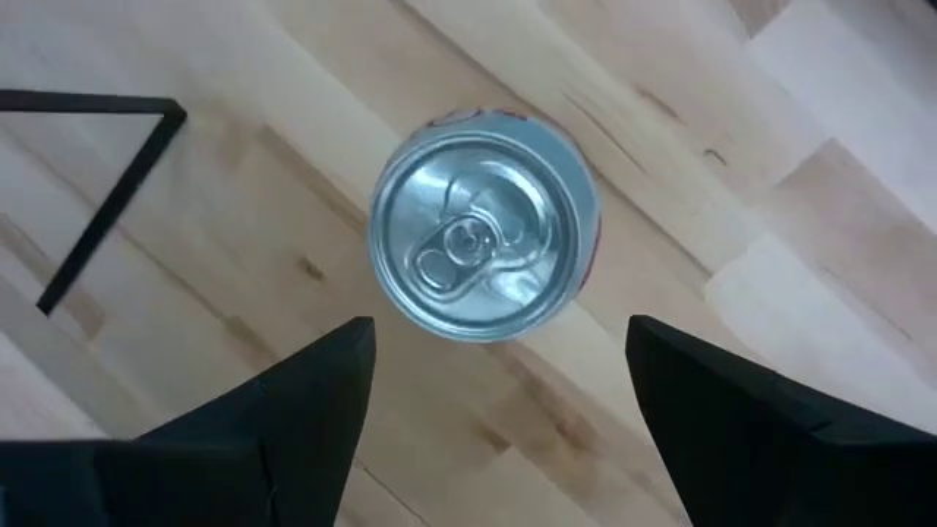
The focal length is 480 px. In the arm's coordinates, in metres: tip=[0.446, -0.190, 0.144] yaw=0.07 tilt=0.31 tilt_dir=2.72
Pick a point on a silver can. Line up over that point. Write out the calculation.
Silver can: pixel (483, 236)
Where the gripper would land: (523, 321)
Gap right in the image ~ -0.011 m
Gap up in the image ~ 0.022 m
Image right, in the arm's axes = (cos(yaw), sin(yaw)) = (cos(0.07), sin(0.07)) = (0.998, 0.070)
Image up, in the arm's axes = (-sin(yaw), cos(yaw)) = (-0.070, 0.998)
Move = gap right * image right + gap up * image up = -0.011 * (0.998, 0.070) + 0.022 * (-0.070, 0.998) = (-0.013, 0.021) m
Target = tip + move = (0.446, -0.190) + (-0.013, 0.021) = (0.433, -0.169) m
Distance to move = sqrt((-0.013)**2 + 0.021**2) = 0.025 m
Lined up to begin with (within 0.02 m)? 0.025 >= 0.02, so no
